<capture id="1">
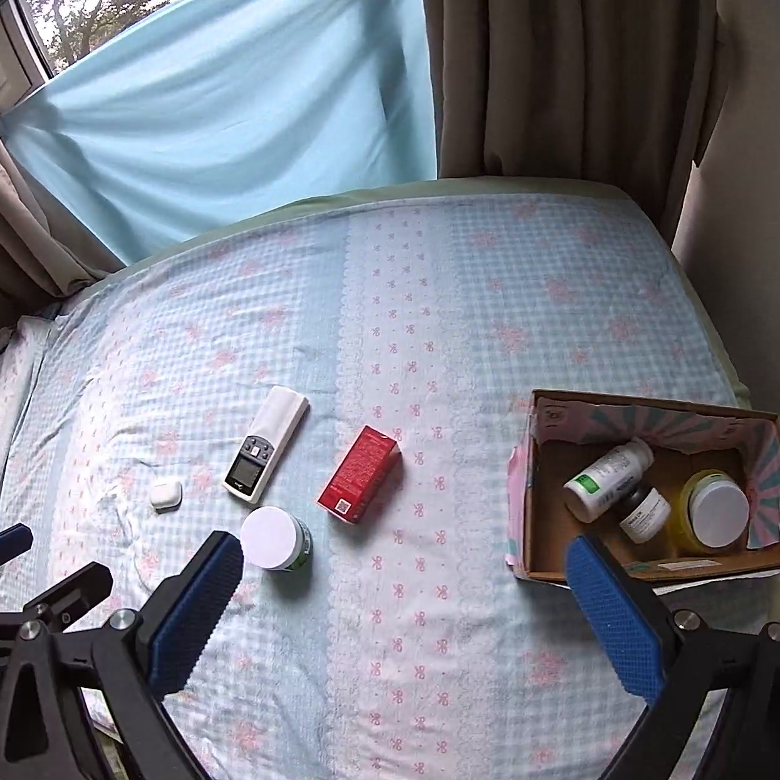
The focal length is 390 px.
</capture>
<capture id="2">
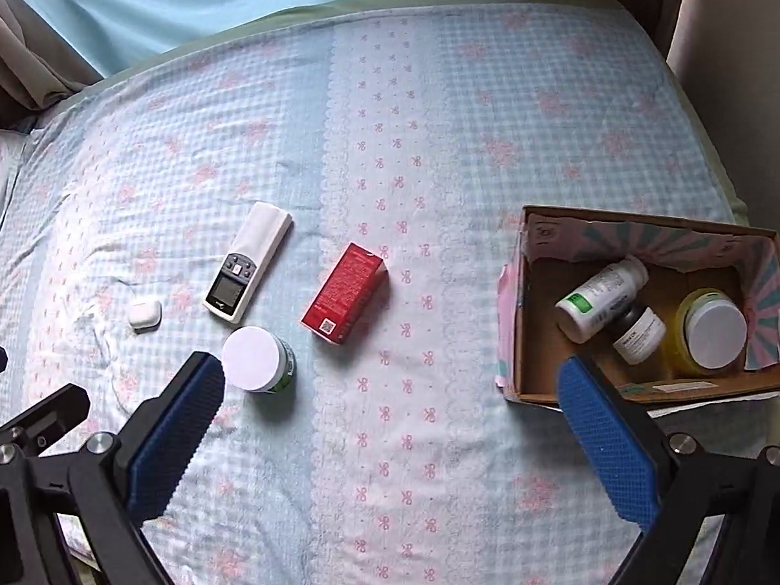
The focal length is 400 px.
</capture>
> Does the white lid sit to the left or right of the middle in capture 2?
right
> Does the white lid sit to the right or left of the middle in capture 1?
right
